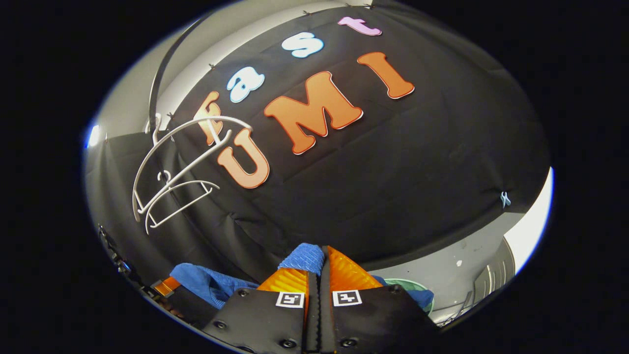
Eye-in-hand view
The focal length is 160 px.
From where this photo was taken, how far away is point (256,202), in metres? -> 0.895 m
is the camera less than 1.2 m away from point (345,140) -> yes
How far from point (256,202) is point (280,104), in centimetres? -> 64.1 cm
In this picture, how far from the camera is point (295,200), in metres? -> 0.820 m
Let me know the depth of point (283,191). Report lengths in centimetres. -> 81.3 cm
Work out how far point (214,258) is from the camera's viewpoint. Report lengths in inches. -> 26.0 in
